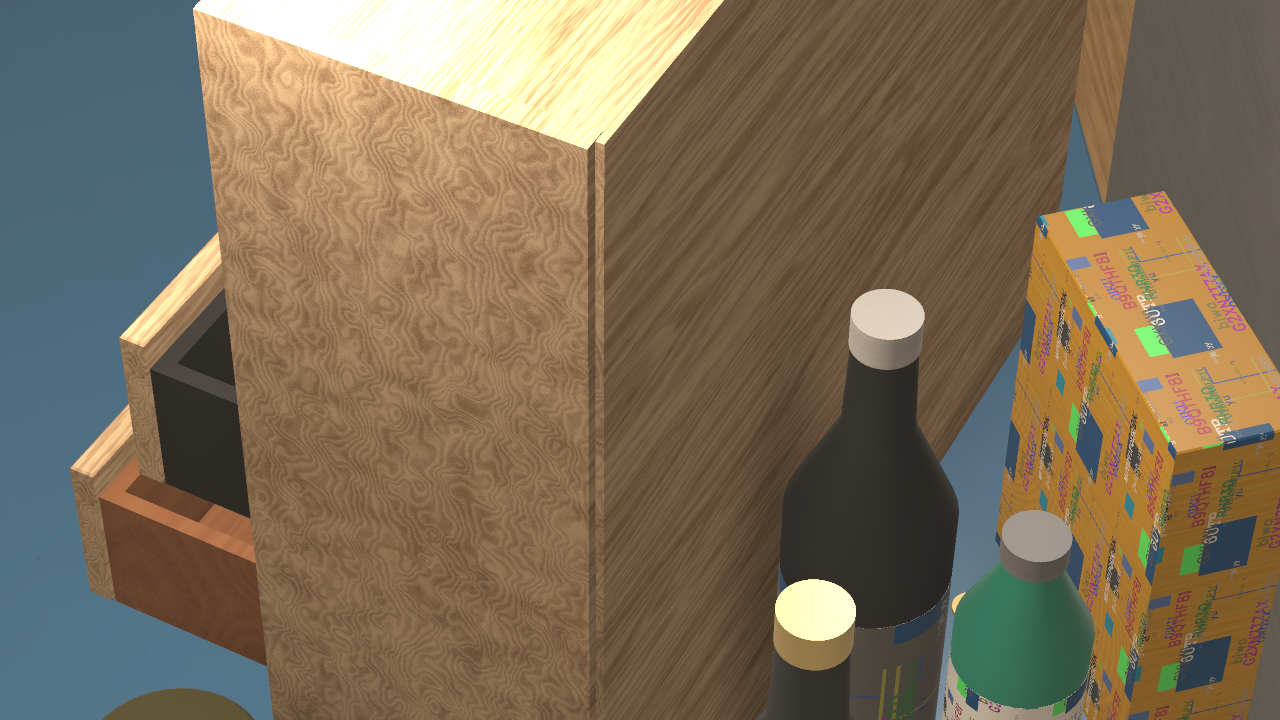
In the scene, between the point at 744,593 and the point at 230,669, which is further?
the point at 230,669

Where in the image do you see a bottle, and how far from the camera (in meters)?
[1022, 631], 1.371 meters

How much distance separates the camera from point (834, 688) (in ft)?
3.93

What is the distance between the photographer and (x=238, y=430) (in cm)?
131.0

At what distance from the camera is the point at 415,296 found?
3.837ft

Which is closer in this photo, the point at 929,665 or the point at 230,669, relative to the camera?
the point at 929,665

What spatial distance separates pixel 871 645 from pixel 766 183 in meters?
0.24

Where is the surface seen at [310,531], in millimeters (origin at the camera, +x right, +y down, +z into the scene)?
(-134, 70, 1298)

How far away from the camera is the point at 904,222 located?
144.1 centimetres

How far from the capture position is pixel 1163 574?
1411 mm

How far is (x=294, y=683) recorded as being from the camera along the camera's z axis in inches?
54.24

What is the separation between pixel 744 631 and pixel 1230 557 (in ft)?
0.71

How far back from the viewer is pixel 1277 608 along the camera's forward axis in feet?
7.57

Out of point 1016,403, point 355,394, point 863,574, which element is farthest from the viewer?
point 1016,403

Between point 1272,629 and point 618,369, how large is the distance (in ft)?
4.14

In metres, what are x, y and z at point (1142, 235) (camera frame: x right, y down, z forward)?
(0.228, -0.056, 1.452)

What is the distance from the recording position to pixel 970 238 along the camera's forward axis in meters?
1.56

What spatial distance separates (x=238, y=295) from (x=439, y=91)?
0.17 meters
